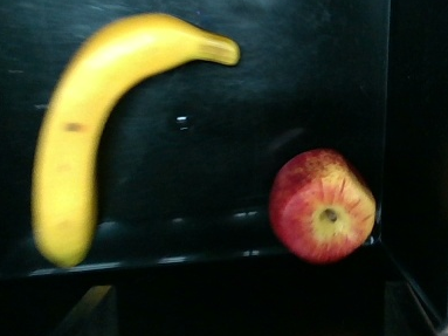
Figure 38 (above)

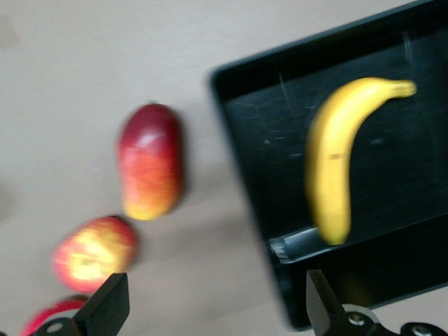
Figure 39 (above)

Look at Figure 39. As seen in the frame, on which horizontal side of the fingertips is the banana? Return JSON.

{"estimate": "right"}

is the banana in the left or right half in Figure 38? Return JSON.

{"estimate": "left"}

